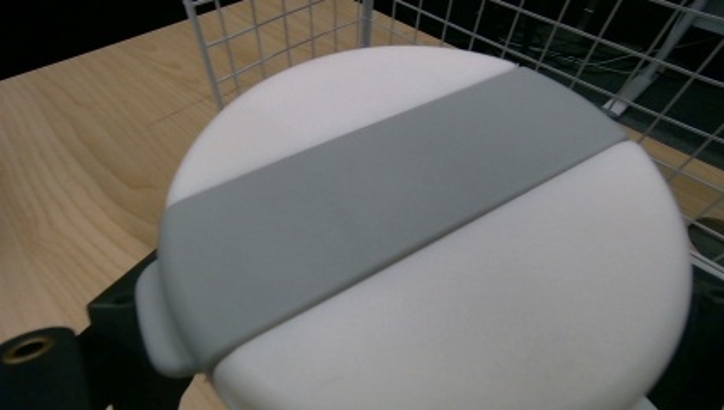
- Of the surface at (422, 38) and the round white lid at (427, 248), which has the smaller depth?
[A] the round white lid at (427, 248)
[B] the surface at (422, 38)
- A
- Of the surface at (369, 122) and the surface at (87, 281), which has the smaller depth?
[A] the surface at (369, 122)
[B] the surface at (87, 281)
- A
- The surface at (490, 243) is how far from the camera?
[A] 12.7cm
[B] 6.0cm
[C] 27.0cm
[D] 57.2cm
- B
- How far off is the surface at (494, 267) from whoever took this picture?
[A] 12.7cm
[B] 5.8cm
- B
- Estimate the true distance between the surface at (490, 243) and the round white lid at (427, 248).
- 1.0cm.
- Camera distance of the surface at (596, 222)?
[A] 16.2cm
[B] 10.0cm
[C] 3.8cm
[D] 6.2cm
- D
